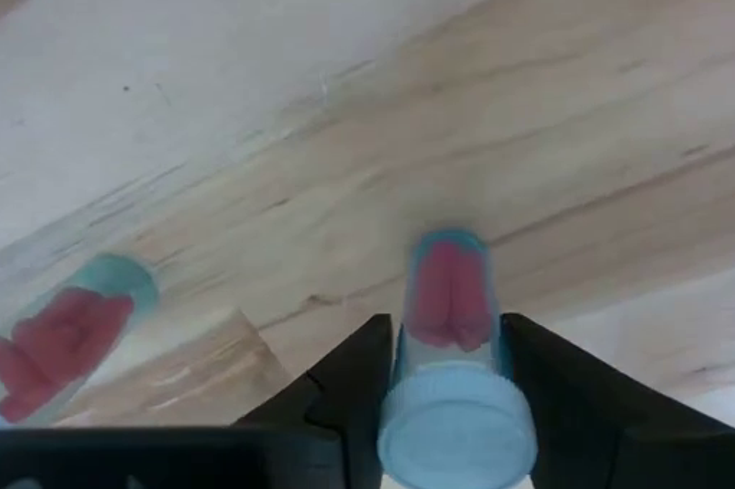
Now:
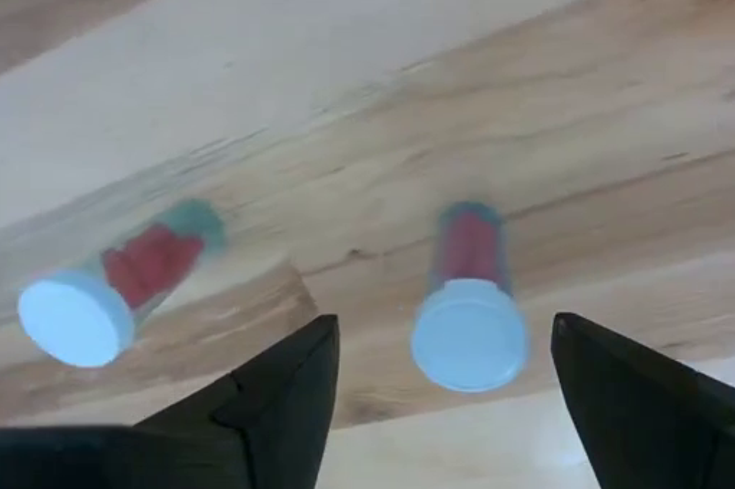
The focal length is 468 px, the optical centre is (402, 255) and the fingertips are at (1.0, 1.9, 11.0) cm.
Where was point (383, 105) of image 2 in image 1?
[327, 120]
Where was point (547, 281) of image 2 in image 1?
[544, 311]
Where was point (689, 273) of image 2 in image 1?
[719, 287]
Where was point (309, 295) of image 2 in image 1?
[269, 350]
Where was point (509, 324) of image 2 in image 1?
[506, 420]
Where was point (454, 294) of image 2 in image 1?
[433, 388]
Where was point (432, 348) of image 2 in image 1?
[406, 456]
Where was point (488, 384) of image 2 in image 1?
[485, 488]
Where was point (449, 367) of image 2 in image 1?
[435, 477]
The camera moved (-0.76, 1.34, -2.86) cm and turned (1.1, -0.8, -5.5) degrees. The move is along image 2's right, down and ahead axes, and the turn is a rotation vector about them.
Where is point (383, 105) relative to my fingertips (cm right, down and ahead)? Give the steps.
In image 1: (327, 120)
Lens distortion: small
Without the rotation = (327, 120) rotated by (-1.1, 0.8, 5.5) degrees = (347, 124)
Disparity in x = 347 - 383 = -36 px
Pixels from centre = 347 - 402 = -55 px
Depth = (focal length * move right - pixels from centre * move ahead) / disparity = (468 * (-0.76) - (-55) * (-2.86)) / (-36) = (-355.68 - 157.3) / (-36) = -512.98 / (-36) = 14.2 cm
Right of the camera = (x - centre x) * depth / focal length = (383 - 402) * 14.2 / 468 = -0.6 cm
Down from the camera = (y - centre y) * depth / focal length = (105 - 255) * 14.2 / 468 = -4.6 cm
From the fingertips = (right, down, depth) - fingertips = (-0.6, -4.6, 14.2) - (1.0, 1.9, 11.0) = (-1.6, -6.5, 3.2) cm
Between the fingers? no
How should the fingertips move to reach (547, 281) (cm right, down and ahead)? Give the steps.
In image 1: (544, 311)
Lens distortion: small
Without the rotation = (544, 311) rotated by (-1.1, 0.8, 5.5) degrees = (545, 334)
Disparity in y = 334 - 281 = 53 px
Pixels from centre = 334 - 255 = 79 px
Depth = (focal length * move down - pixels from centre * move ahead) / disparity = (468 * 1.34 - 79 * (-2.86)) / 53 = (627.12 - (-225.94)) / 53 = 853.06 / 53 = 16.1 cm
Right of the camera = (x - centre x) * depth / focal length = (547 - 402) * 16.1 / 468 = 5.0 cm
Down from the camera = (y - centre y) * depth / focal length = (281 - 255) * 16.1 / 468 = 0.9 cm
From the fingertips = (right, down, depth) - fingertips = (5.0, 0.9, 16.1) - (1.0, 1.9, 11.0) = (4.0, -1.0, 5.1) cm
Between the fingers? no
